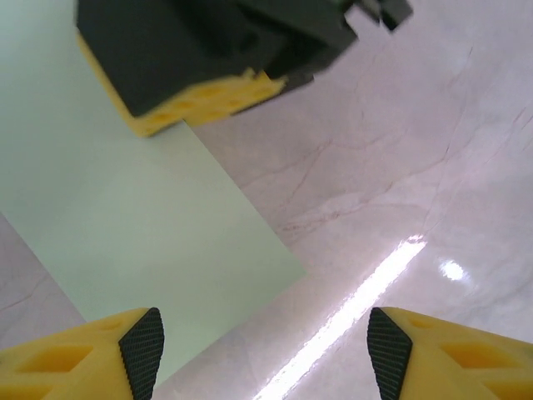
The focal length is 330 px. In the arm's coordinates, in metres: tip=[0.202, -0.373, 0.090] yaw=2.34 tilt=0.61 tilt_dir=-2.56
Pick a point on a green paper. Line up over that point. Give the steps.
Green paper: pixel (134, 221)
Spot straight below the gripper: (246, 294)
Offset right in the picture ≈ -0.051 m
Offset up in the picture ≈ 0.035 m
Picture right, in the arm's axes = (cos(yaw), sin(yaw)) = (cos(2.34), sin(2.34)) = (-0.696, 0.718)
Picture up, in the arm's axes = (-sin(yaw), cos(yaw)) = (-0.718, -0.696)
Move = offset right × picture right + offset up × picture up = -0.051 × (-0.696, 0.718) + 0.035 × (-0.718, -0.696) = (0.010, -0.061) m
Goal = tip + move = (0.202, -0.373) + (0.010, -0.061) = (0.212, -0.434) m
Distance to move = √(0.010² + (-0.061)²) = 0.062 m
Lined up before moving (within 0.02 m)? 0.062 ≥ 0.02, so no
